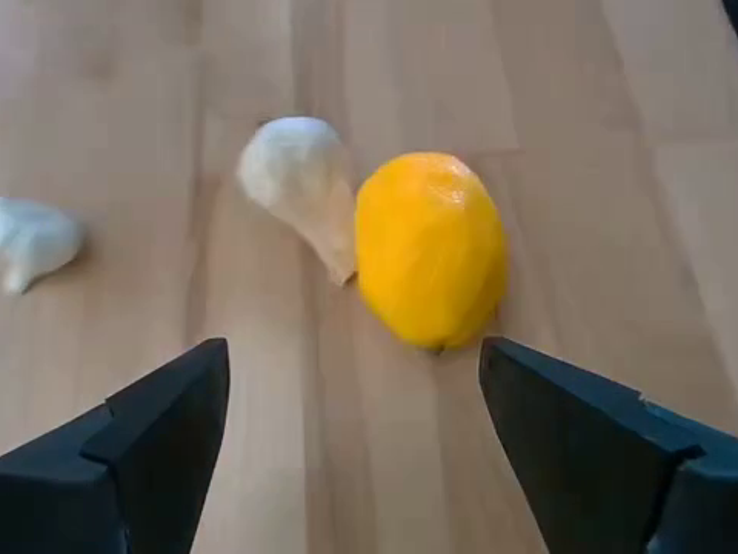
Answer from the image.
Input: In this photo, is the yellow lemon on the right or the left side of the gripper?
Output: right
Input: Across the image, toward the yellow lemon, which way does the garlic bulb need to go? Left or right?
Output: right
